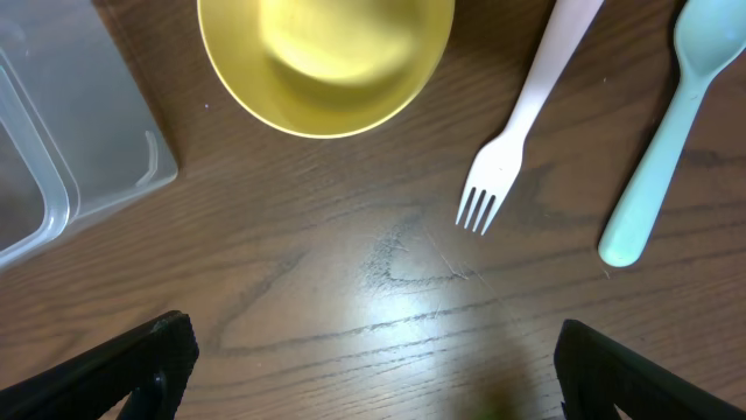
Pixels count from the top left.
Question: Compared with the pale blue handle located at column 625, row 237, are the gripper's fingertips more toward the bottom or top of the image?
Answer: bottom

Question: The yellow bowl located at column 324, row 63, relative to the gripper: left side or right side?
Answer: left

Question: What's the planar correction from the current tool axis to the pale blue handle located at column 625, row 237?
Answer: right by 143 millimeters; down by 31 millimeters

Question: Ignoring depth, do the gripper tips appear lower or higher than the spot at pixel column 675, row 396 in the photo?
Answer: higher

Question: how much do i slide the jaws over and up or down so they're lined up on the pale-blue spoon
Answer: right by 164 millimeters; up by 76 millimeters

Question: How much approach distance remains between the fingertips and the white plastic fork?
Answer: approximately 134 millimeters

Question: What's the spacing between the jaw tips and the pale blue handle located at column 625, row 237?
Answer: approximately 186 millimeters

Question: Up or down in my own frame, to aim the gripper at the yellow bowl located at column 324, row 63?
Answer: up

